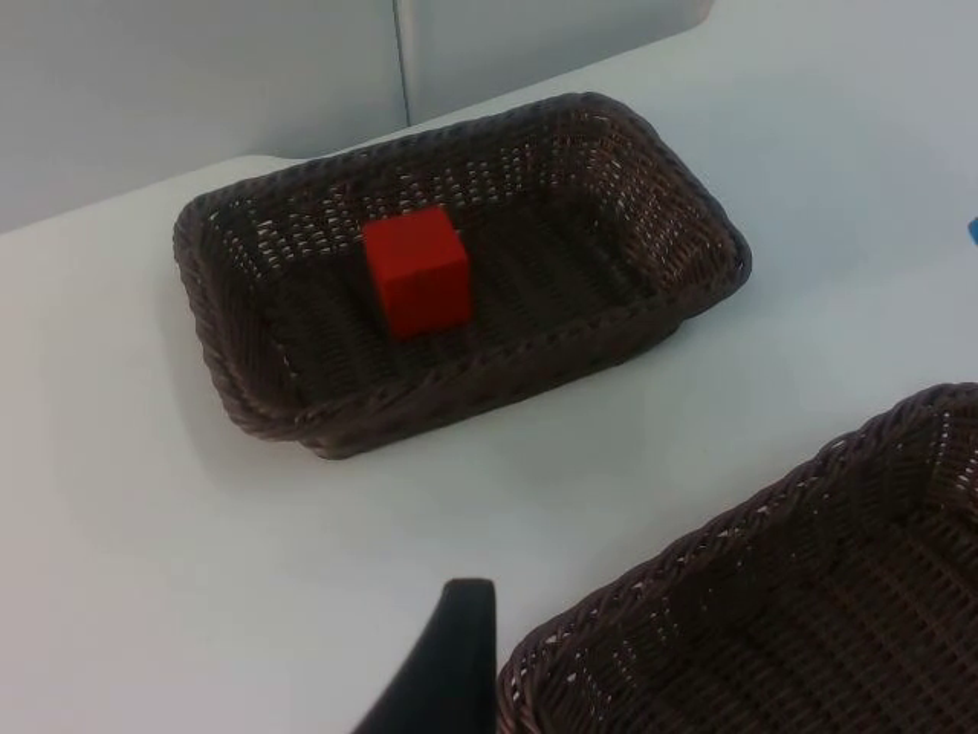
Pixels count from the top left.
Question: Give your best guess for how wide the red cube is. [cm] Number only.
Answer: 5.2

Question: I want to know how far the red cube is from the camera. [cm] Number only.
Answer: 50.7

